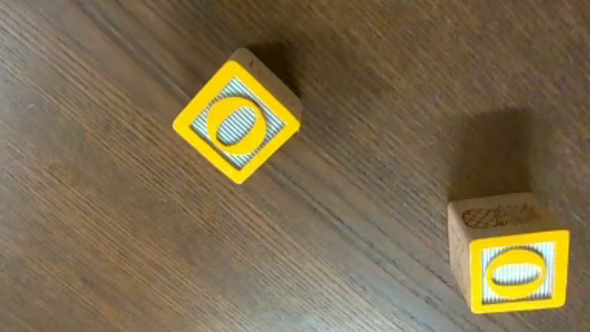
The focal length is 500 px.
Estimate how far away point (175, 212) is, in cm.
21.0
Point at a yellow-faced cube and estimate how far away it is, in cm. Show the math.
Position in the image: (237, 121)
Endpoints: (206, 85), (275, 149)
Size in the image = √((275 - 206)² + (149 - 85)²) = 94 px
Real size ≈ 3.0 cm
Distance from the camera = focal length × real size / size in the image = 500 × 3.0 / 94 = 16.0 cm
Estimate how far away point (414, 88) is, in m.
0.177
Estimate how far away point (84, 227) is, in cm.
22.0
